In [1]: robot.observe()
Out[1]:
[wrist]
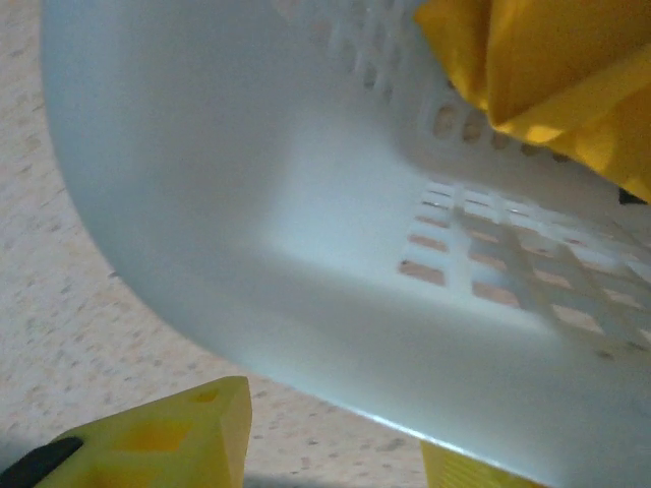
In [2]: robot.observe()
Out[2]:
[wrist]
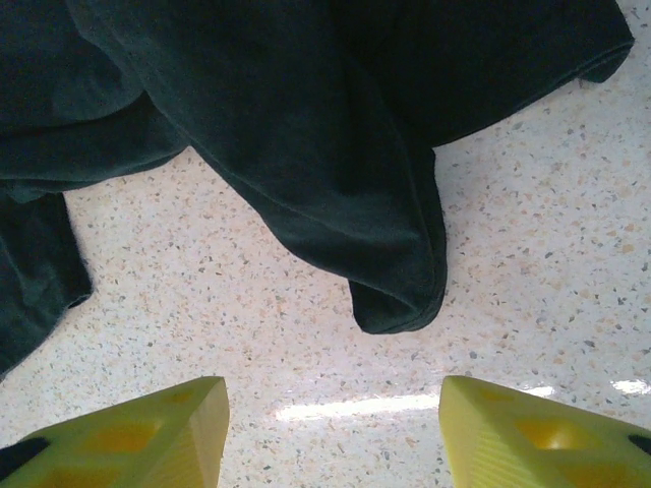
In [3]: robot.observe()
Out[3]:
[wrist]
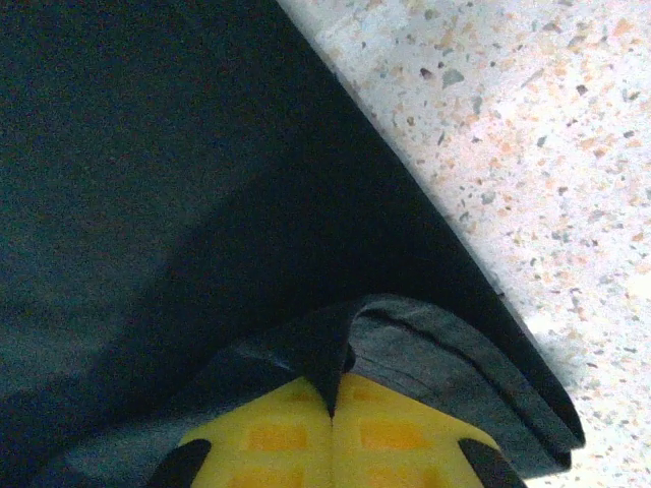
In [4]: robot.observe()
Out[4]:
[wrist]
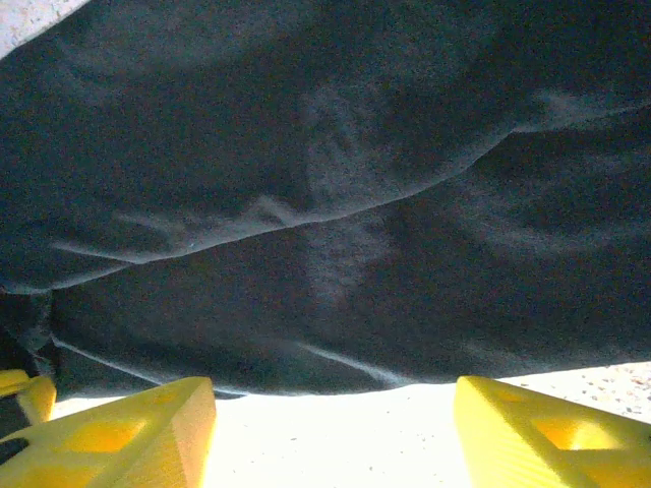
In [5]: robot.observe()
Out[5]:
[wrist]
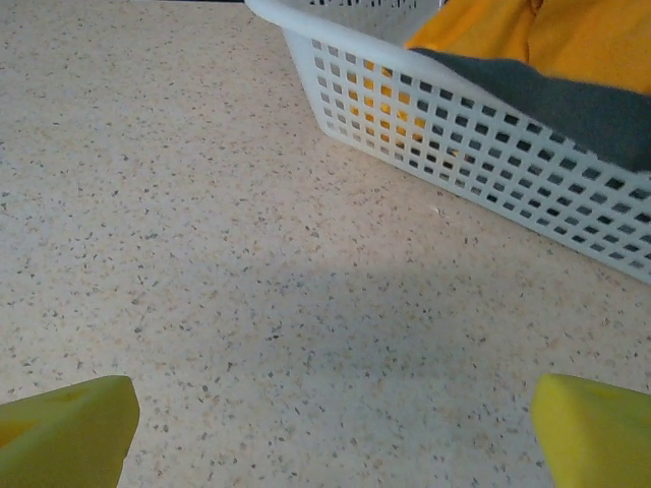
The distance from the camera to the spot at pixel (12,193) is 260 mm.
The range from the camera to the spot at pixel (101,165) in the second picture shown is 233 mm.
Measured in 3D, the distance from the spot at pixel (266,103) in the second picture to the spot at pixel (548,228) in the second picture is 132 mm.
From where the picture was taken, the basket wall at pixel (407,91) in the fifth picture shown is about 195 mm away.
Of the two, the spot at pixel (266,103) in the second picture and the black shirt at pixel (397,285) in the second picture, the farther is the black shirt at pixel (397,285) in the second picture.
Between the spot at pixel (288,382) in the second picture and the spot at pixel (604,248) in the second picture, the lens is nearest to the spot at pixel (604,248) in the second picture.
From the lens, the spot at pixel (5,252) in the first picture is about 191 mm away.
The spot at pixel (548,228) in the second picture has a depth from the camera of 174 mm.
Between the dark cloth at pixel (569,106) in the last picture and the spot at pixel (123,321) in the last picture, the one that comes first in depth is the dark cloth at pixel (569,106) in the last picture.
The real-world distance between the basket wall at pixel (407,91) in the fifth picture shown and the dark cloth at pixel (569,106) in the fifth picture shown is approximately 77 mm.
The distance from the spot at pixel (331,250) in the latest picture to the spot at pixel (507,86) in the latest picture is 128 mm.
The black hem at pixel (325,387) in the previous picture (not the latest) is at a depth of 205 mm.
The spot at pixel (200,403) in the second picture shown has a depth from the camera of 76 mm.
